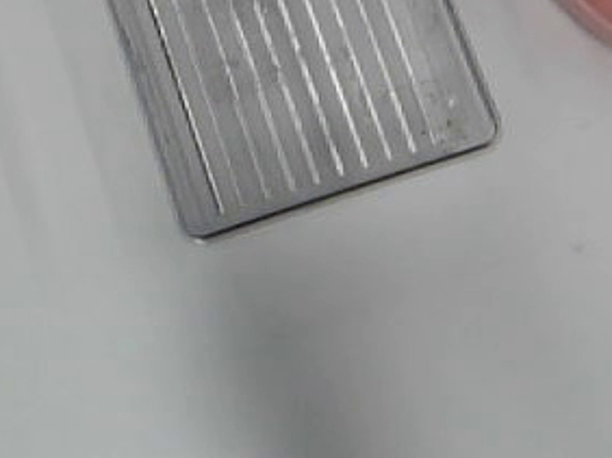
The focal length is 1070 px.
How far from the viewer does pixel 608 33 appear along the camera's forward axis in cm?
45.6

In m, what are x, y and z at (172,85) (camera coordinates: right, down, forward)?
(-0.058, -0.063, 0.465)

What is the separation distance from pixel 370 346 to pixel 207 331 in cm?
6.8

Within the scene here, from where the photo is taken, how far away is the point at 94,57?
1.527ft

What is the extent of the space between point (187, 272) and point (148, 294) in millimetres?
18

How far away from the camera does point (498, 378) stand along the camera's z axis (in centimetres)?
45.5

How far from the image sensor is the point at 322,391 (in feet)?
1.481

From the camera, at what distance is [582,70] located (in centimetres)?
47.5

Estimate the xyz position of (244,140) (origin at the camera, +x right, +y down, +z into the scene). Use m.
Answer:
(-0.027, -0.039, 0.463)

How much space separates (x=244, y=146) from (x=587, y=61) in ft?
0.521

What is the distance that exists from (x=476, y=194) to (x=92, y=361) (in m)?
0.177

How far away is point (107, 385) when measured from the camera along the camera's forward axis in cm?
44.8

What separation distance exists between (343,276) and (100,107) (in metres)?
0.128

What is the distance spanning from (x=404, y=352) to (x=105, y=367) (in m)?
0.124

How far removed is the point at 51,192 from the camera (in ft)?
1.499

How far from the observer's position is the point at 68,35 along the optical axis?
466 millimetres

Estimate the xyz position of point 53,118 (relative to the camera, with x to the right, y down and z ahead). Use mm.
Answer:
(-109, -48, 461)

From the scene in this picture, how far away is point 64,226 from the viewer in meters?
0.455
